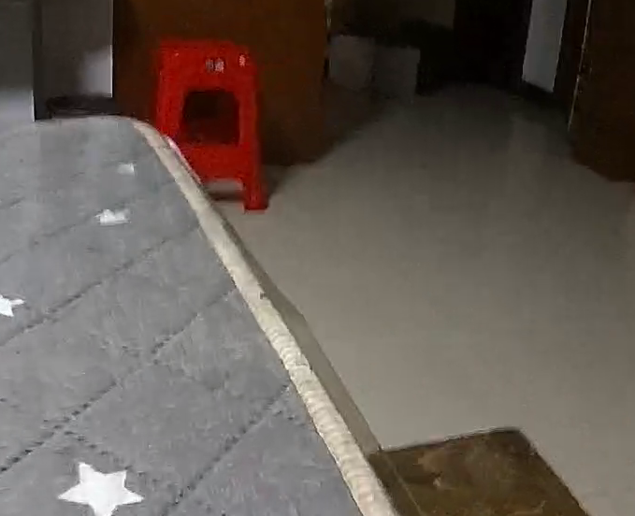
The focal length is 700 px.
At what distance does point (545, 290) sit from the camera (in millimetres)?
2072

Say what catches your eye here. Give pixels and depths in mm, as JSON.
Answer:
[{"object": "light tiled floor", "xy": [582, 345], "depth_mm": 1805}]

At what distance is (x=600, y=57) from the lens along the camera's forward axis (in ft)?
11.24

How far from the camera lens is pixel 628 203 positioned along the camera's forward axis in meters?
3.17

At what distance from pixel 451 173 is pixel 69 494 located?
2.89 meters

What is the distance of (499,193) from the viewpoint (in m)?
2.85

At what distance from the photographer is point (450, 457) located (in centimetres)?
65.9

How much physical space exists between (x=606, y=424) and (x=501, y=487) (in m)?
1.00

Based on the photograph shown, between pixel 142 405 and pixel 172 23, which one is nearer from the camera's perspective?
pixel 142 405

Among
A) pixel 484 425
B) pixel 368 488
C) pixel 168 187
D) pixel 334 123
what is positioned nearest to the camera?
pixel 368 488

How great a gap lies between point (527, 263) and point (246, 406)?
6.928ft

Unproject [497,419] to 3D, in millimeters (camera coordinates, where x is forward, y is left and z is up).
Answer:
(1428, -391, -325)

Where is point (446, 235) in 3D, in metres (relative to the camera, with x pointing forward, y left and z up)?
(2.325, -0.433, 0.083)

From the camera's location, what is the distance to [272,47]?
2.49 meters

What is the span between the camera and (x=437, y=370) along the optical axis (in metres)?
1.56

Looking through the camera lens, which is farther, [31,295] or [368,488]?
[31,295]

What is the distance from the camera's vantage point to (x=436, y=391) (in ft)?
4.89

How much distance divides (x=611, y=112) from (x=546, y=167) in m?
0.48
